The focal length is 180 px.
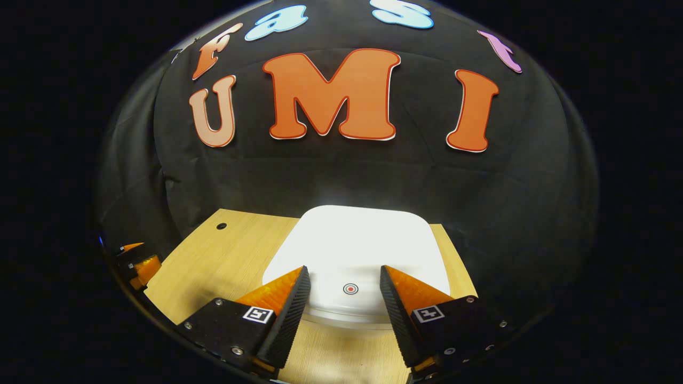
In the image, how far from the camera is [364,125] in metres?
0.419

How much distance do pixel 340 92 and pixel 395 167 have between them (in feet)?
0.965

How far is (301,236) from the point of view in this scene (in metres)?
0.239

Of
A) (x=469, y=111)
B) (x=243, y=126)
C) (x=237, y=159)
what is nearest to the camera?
(x=469, y=111)

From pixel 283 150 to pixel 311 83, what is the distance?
256 mm

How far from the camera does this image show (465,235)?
2.002ft

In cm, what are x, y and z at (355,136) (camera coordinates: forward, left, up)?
(44.7, -3.5, 18.8)

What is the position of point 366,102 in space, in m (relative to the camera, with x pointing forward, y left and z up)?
(0.374, -0.061, 0.275)

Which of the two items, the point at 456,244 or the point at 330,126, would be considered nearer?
the point at 330,126

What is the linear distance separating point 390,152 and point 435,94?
239mm

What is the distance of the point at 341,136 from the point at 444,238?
58.6 centimetres

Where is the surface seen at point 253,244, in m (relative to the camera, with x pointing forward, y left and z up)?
(0.569, 0.344, -0.207)

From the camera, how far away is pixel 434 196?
0.547 metres

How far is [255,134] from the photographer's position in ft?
1.569

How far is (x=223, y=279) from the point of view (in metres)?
0.393

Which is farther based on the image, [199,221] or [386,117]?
[199,221]

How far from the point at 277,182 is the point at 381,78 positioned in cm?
51.8

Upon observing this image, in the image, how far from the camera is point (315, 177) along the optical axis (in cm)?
56.2

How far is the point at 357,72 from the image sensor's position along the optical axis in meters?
0.319

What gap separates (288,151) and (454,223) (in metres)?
0.722

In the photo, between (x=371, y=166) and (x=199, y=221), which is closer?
(x=371, y=166)

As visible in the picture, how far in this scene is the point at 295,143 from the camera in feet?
1.595

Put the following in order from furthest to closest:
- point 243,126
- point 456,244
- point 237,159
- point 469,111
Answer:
point 456,244 > point 237,159 > point 243,126 > point 469,111
